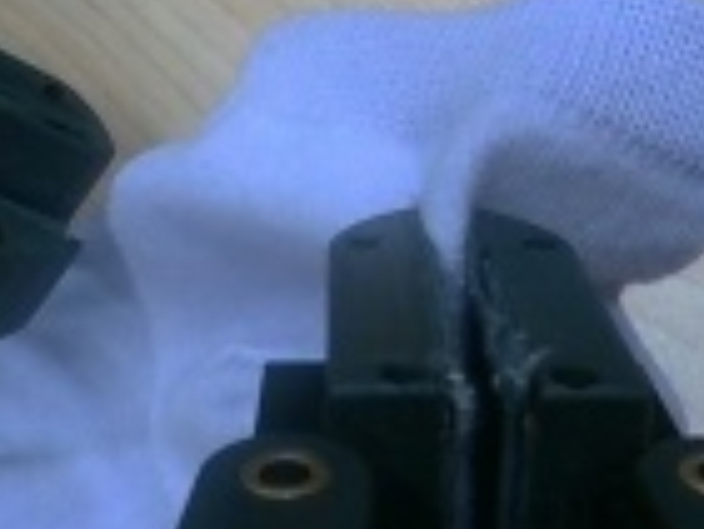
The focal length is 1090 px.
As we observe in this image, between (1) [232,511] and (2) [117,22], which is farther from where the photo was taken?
(2) [117,22]

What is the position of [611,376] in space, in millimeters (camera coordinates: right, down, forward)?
(18, 8, 75)

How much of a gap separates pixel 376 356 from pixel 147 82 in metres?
0.148

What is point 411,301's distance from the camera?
3.38 inches

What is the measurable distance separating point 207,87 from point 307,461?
0.149 meters

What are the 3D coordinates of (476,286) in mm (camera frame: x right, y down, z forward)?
(10, 2, 92)

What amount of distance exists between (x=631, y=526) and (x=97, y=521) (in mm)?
110

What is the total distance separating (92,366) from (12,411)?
0.014 metres

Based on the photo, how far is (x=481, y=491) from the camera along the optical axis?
0.082m

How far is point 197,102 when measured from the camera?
20.9 cm

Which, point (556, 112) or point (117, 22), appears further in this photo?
point (117, 22)

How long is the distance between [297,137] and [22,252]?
4.5 cm

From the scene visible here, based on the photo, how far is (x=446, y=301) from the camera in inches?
3.56

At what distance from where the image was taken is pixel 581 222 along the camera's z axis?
0.111m

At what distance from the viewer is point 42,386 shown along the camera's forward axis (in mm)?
176

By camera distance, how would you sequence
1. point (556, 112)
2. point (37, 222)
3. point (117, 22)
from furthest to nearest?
point (117, 22) → point (37, 222) → point (556, 112)

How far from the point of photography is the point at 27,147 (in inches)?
5.92

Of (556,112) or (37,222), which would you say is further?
(37,222)

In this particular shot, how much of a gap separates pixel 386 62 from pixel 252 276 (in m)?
0.030

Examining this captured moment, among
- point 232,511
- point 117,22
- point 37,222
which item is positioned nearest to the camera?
point 232,511

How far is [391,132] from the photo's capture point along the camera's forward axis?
0.369ft

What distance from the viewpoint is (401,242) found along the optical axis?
0.317ft

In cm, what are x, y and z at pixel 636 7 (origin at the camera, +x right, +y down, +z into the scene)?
(2.6, -2.4, 10.1)
